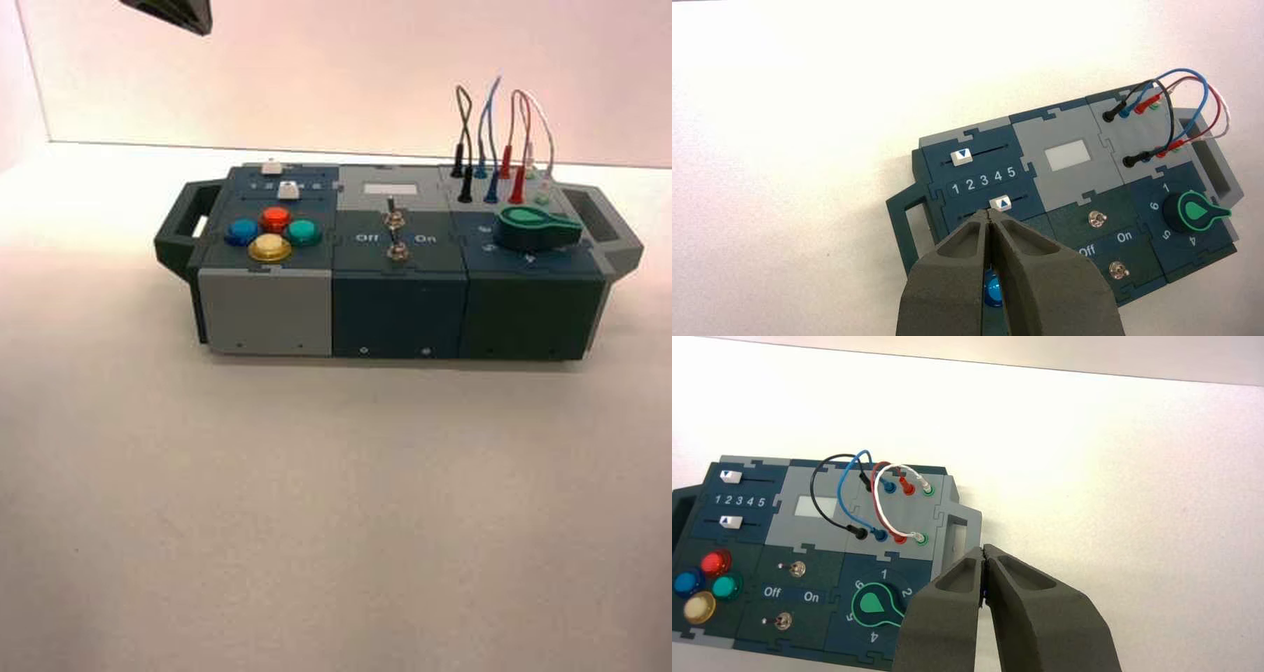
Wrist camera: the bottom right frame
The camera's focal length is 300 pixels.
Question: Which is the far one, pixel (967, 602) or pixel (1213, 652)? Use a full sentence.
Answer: For pixel (967, 602) versus pixel (1213, 652), the deeper object is pixel (1213, 652).

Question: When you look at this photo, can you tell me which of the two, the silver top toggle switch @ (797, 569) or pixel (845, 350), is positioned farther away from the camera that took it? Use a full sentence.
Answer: When the silver top toggle switch @ (797, 569) and pixel (845, 350) are compared by camera distance, the farther is pixel (845, 350).

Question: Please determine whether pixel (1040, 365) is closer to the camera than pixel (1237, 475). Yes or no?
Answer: No

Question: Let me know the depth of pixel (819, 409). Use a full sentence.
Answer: Pixel (819, 409) has a depth from the camera of 0.461 m.

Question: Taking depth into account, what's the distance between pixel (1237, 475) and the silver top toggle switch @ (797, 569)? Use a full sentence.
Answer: The actual distance between pixel (1237, 475) and the silver top toggle switch @ (797, 569) is close to 0.537 m.

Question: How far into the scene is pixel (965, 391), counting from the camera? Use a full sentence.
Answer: The image puts pixel (965, 391) at a depth of 0.441 m.

